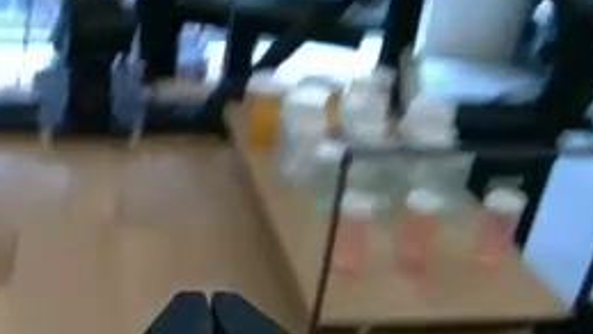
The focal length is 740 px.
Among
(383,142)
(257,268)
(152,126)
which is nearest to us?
(257,268)

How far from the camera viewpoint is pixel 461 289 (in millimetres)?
604

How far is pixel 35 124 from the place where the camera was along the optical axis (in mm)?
852

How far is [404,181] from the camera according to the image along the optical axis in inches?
26.93

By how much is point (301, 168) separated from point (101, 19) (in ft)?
0.944

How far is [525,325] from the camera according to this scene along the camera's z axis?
58.7 centimetres

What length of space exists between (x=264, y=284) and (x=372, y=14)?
0.620 meters

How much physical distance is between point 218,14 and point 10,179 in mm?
528

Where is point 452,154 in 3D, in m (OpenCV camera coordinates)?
(0.127, -0.010, 0.675)

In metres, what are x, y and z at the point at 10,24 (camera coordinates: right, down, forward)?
(-1.079, -0.547, 2.679)

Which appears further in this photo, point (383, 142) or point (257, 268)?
point (383, 142)

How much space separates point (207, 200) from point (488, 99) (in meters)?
0.454

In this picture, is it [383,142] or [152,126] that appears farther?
[152,126]

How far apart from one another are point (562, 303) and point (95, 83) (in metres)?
0.540

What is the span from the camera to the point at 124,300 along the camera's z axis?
596 millimetres

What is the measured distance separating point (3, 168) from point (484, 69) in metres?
3.347

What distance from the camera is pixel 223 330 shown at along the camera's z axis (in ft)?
0.297

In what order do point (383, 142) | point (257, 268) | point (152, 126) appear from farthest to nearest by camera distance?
point (152, 126), point (383, 142), point (257, 268)

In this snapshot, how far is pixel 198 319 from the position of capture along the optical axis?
0.306 feet

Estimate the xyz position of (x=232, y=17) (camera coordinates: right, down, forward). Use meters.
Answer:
(-0.103, -0.229, 1.151)

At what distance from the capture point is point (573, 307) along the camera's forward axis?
2.000 ft

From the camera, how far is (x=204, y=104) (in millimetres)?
924
